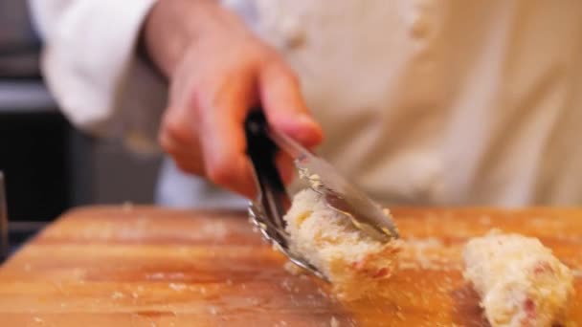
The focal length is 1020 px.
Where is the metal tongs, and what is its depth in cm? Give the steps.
Position in the image: (316, 181)
Opposite edges: (247, 150), (389, 240)
Size in pixels = √((389 − 247)² + (240 − 150)²) = 168 px
True size ≈ 12.0 cm
Depth = focal length × true size / size in pixels = 1020 × 12.0 / 168 = 72.9 cm
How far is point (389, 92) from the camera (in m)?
0.990
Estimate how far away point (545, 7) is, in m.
1.003
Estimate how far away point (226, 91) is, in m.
0.845
